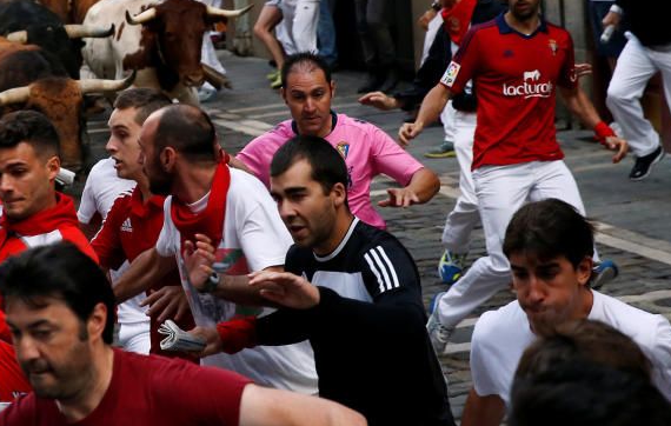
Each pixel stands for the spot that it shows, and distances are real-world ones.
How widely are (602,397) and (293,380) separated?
3627mm

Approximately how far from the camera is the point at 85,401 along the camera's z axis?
4346 mm

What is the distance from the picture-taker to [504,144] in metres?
10.0

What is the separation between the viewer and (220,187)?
6525mm

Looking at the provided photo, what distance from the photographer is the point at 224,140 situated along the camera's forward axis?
691 inches

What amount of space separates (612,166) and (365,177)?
7.49m

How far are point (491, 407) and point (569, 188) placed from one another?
466 centimetres

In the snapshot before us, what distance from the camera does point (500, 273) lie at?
31.6 feet

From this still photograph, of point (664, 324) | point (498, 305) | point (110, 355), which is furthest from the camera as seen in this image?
point (498, 305)

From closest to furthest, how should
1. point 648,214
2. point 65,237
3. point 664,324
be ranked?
1. point 664,324
2. point 65,237
3. point 648,214

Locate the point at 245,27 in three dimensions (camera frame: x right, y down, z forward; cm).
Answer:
(-119, -245, 2380)

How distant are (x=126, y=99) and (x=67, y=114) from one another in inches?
242

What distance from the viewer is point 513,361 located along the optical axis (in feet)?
17.6

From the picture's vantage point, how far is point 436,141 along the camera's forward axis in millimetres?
16768

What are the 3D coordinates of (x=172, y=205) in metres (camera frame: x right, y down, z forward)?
(-0.60, -0.03, 6.66)

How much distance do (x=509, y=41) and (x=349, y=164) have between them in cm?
227

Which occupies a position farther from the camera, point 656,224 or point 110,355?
point 656,224

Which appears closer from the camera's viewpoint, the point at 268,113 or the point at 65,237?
the point at 65,237

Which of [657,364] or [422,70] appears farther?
[422,70]

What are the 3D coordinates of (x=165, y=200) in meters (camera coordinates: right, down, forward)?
(-0.65, -0.05, 6.87)

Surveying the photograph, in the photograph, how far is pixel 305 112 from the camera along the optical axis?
798 centimetres

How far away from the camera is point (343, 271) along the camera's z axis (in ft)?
19.5

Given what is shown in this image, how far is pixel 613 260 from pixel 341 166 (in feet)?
21.1
